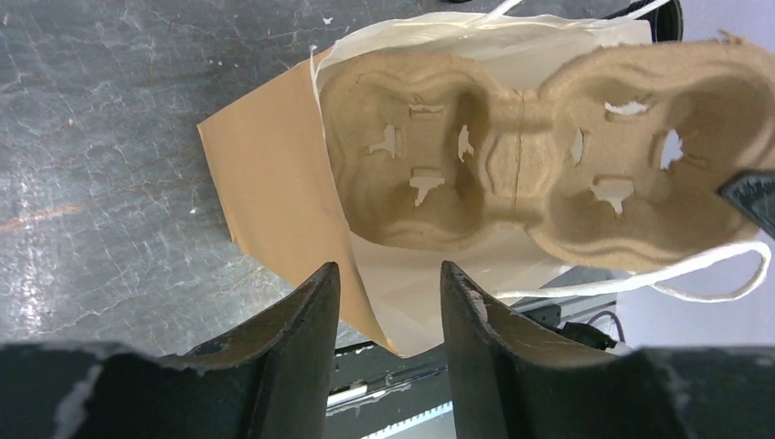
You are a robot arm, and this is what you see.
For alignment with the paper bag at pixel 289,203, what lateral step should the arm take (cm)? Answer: From here, 5.5 centimetres left.
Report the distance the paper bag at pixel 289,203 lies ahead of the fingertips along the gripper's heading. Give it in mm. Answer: I'd say 65 millimetres.
